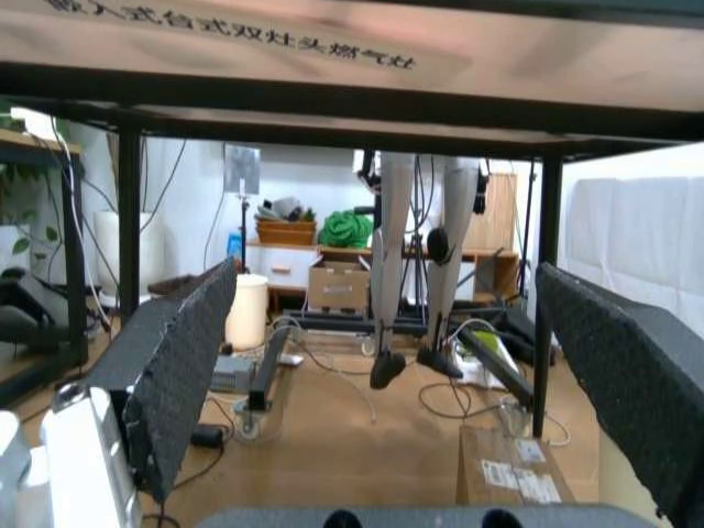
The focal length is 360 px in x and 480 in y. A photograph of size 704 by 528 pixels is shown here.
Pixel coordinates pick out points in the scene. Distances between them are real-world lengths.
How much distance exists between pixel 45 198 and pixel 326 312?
191.3 cm

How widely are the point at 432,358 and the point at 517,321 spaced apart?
88.5cm

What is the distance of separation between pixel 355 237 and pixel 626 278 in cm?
137.7

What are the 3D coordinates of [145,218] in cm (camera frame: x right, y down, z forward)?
(-126.8, -24.5, 221.6)

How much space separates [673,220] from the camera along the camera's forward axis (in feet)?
4.139

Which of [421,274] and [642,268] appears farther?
[421,274]

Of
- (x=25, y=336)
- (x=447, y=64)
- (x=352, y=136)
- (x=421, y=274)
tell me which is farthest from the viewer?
(x=421, y=274)

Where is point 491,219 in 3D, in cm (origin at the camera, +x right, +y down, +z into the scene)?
(93.8, -25.1, 233.1)

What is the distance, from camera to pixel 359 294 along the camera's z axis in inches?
82.85

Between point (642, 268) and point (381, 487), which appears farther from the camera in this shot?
point (642, 268)

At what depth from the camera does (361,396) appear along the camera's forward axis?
1524 millimetres

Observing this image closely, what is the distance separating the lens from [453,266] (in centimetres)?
121.5

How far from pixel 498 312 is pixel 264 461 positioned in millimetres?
1411

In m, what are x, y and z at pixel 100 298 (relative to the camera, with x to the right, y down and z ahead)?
(-1.565, 0.133, 2.233)

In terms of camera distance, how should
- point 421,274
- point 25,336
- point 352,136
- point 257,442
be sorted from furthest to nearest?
point 421,274 > point 25,336 > point 257,442 > point 352,136

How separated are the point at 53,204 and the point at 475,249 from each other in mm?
2762

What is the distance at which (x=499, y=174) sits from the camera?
7.583 feet

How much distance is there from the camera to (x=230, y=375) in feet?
4.820

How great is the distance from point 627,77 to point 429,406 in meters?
1.184

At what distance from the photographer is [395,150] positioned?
977 millimetres

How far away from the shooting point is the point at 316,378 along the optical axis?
5.399 ft

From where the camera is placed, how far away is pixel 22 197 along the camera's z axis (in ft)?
7.182

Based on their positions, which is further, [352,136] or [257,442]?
[257,442]
